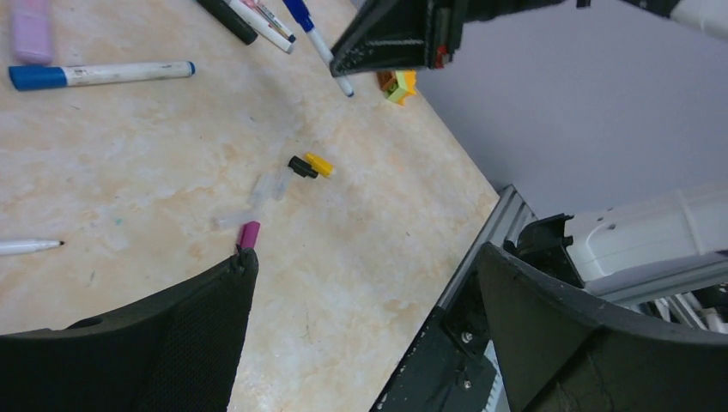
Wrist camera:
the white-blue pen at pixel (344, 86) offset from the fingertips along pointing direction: 20 cm
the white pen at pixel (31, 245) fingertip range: 24 cm
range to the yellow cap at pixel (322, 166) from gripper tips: 29 cm
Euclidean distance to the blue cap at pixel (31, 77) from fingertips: 31 cm
